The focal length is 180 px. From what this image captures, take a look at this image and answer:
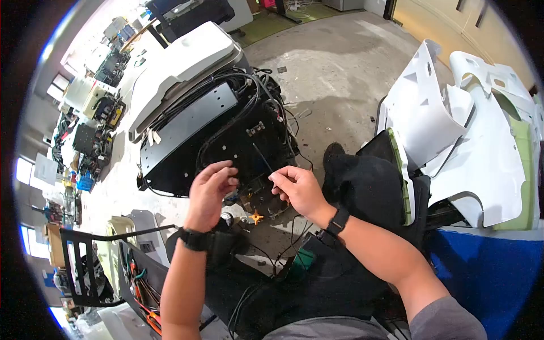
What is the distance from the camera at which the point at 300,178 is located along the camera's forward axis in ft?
1.01

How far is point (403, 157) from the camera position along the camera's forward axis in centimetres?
49.8

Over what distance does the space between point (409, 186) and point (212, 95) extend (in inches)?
24.40

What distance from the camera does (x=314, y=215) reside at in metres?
0.29

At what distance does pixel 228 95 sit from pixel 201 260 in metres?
0.31

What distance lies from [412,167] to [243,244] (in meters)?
0.83

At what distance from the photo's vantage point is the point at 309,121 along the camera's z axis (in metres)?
0.93

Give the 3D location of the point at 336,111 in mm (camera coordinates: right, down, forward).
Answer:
(293, -381, 910)

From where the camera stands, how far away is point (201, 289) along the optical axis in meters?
0.26

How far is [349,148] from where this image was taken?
0.85m

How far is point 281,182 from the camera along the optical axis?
31.1 cm

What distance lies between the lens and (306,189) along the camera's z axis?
0.30 m

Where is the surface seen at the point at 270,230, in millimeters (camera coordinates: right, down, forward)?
(-67, 247, 814)

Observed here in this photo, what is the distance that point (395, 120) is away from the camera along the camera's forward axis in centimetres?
60.2

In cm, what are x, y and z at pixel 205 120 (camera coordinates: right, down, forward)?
(-14.9, -11.0, 29.2)
